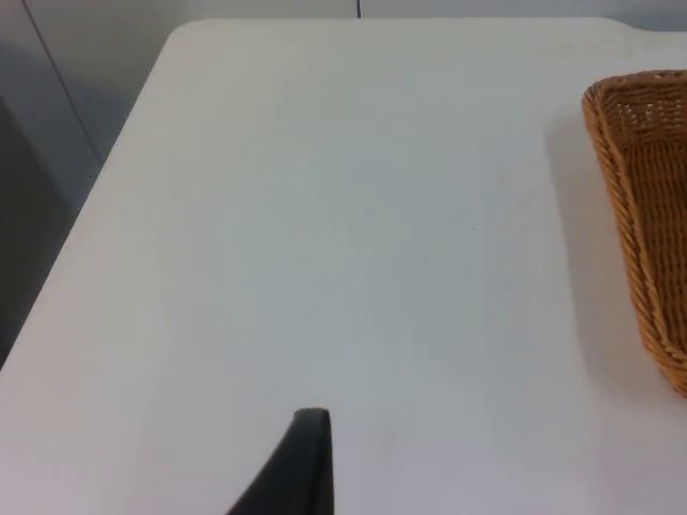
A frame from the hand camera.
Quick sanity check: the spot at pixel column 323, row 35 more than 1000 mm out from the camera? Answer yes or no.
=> No.
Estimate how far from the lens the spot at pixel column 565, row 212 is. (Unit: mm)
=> 543 mm.
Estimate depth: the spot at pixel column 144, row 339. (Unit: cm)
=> 48.1 cm.
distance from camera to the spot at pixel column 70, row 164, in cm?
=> 97.2 cm.
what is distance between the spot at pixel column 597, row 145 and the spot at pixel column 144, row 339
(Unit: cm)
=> 37.3 cm.
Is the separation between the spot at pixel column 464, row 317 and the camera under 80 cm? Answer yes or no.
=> Yes.
